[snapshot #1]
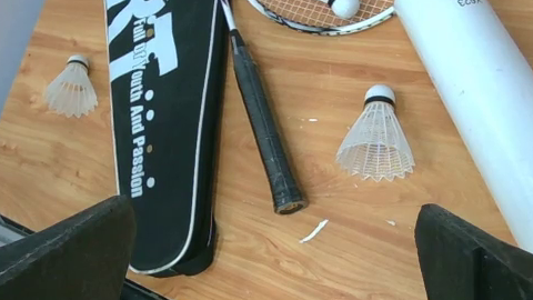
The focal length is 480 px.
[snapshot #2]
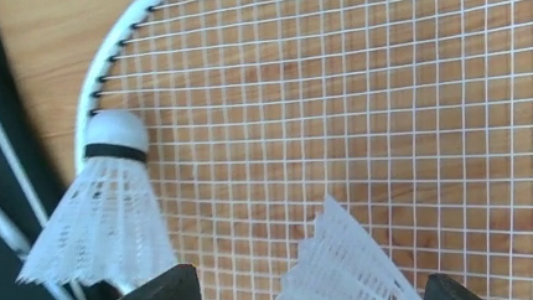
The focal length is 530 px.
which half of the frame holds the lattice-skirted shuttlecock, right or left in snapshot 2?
left

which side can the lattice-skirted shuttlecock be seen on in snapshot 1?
right

